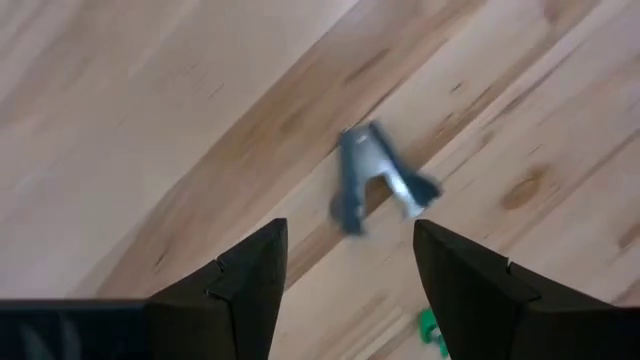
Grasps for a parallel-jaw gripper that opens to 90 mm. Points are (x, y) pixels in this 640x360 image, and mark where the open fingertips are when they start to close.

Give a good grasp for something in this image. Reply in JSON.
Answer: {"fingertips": [[322, 230], [410, 132]]}

